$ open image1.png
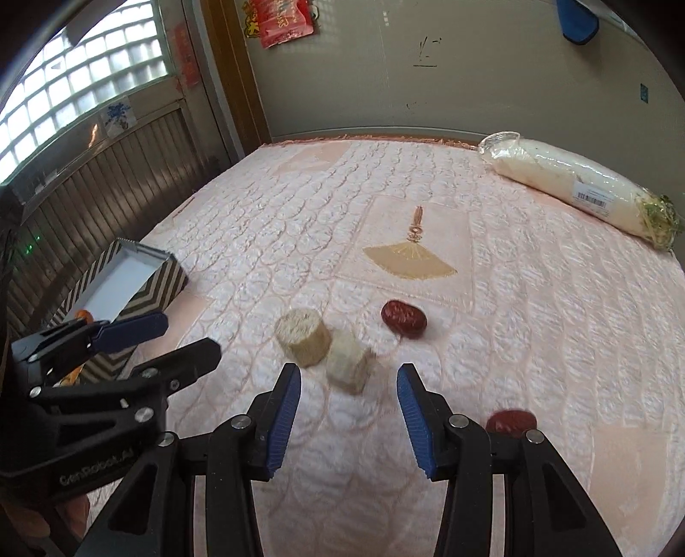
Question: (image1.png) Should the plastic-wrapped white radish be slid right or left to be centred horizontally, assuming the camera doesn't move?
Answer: Left.

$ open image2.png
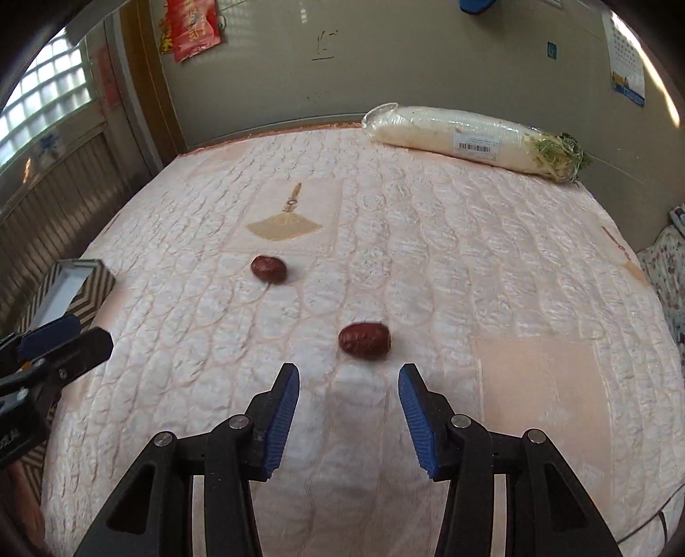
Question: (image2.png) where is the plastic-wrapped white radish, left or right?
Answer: Right.

